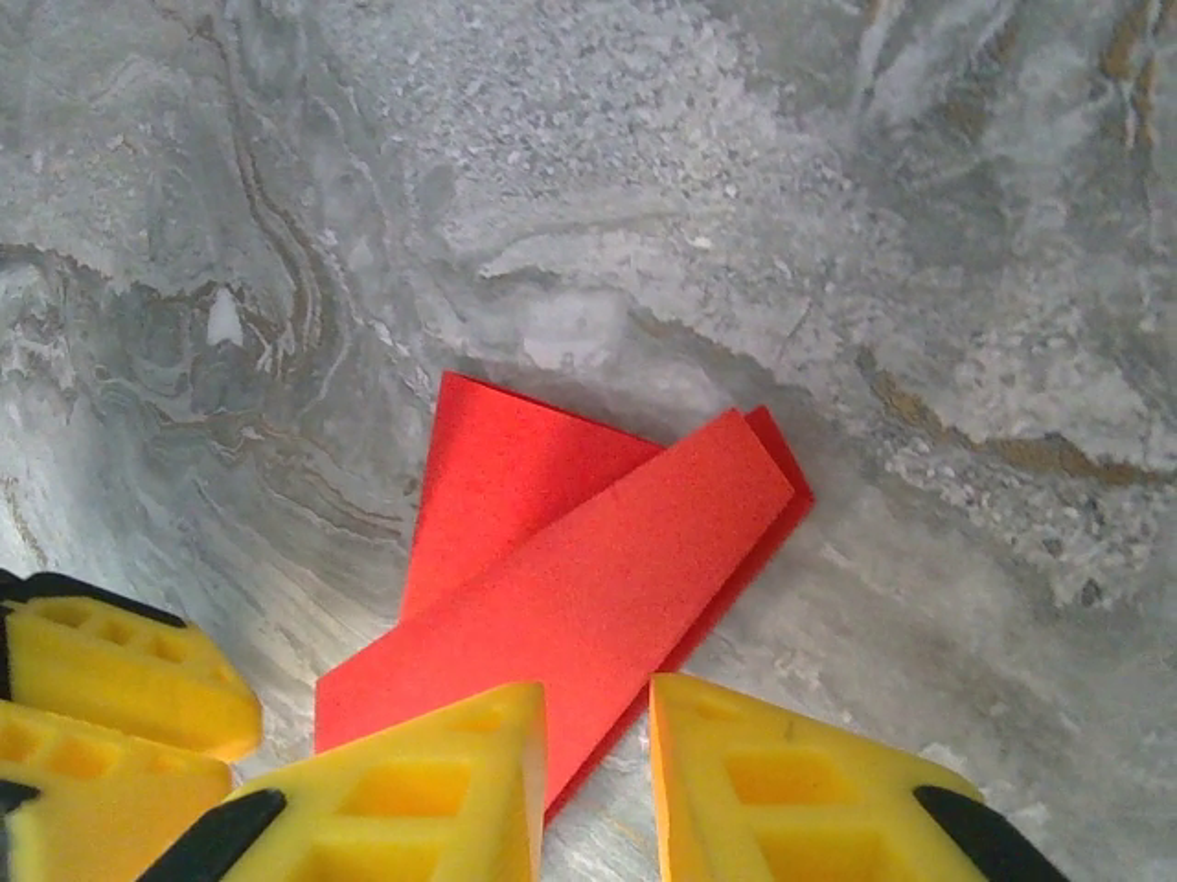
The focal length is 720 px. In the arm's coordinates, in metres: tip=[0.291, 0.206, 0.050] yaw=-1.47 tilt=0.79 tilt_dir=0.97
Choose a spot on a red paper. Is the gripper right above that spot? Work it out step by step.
Red paper: at (591, 605)
Spot straight below the gripper: (721, 656)
Error right in the image ≈ -0.020 m
Error up in the image ≈ 0.008 m
Image right, in the arm's axes = (cos(yaw), sin(yaw)) = (cos(-1.47), sin(-1.47)) = (0.101, -0.995)
Image up, in the arm's axes = (-sin(yaw), cos(yaw)) = (0.995, 0.101)
Move = error right * image right + error up * image up = -0.020 * (0.101, -0.995) + 0.008 * (0.995, 0.101) = (0.006, 0.021) m
Target = tip + move = (0.291, 0.206) + (0.006, 0.021) = (0.297, 0.227) m
Length of the move = sqrt(0.006^2 + 0.021^2) = 0.022 m
Lined up (within 0.02 m)? 0.022 >= 0.02, so no
